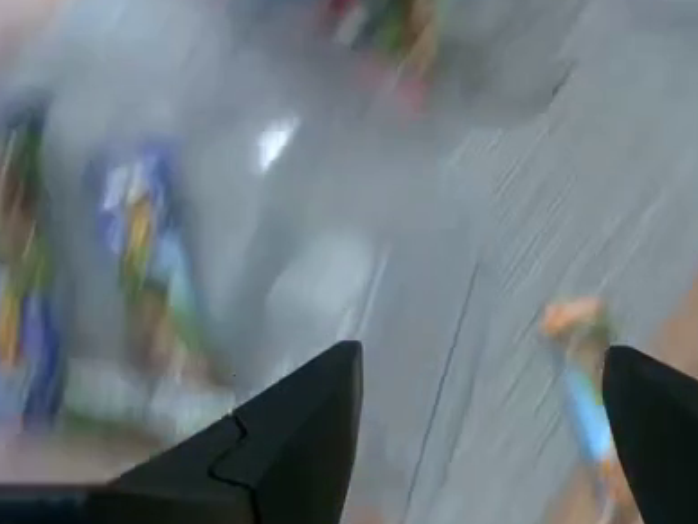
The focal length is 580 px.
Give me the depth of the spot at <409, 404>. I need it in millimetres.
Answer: 313 mm
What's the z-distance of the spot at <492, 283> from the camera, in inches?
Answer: 13.0 in
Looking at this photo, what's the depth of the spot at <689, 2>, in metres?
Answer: 0.377 m
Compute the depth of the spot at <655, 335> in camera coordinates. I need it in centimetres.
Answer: 34.7 cm
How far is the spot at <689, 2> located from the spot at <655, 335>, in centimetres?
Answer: 23.5 cm
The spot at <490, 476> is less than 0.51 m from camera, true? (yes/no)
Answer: yes
